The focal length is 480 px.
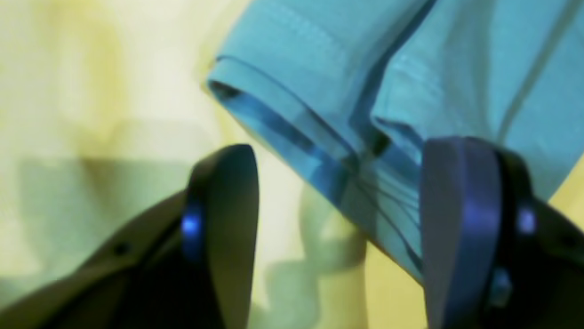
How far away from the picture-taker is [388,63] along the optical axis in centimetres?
16.8

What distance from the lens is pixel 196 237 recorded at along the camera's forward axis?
0.087 m

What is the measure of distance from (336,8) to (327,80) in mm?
23

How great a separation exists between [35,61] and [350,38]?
9.0 cm

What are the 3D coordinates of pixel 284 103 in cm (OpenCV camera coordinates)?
(-0.2, -1.9, 15.3)

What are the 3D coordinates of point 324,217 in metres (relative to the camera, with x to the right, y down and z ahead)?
(0.012, 0.019, 0.169)

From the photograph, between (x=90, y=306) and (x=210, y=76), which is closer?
(x=90, y=306)

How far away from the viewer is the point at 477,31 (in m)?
0.173

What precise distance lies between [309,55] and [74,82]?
0.068m

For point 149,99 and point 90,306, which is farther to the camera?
point 149,99

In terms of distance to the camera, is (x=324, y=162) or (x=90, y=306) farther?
(x=324, y=162)

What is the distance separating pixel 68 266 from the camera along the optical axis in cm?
15.0

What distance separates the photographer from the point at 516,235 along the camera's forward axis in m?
0.077

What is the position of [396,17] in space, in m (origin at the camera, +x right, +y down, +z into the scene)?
(0.035, -0.049, 0.162)

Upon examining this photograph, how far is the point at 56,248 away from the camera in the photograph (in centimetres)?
14.8

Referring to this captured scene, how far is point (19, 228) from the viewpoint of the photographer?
0.145 m

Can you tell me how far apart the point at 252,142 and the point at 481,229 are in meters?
0.094

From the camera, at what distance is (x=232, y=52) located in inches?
5.90

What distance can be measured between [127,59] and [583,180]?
0.180m

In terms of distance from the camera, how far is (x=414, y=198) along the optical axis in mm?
173

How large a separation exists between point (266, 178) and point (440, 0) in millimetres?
86
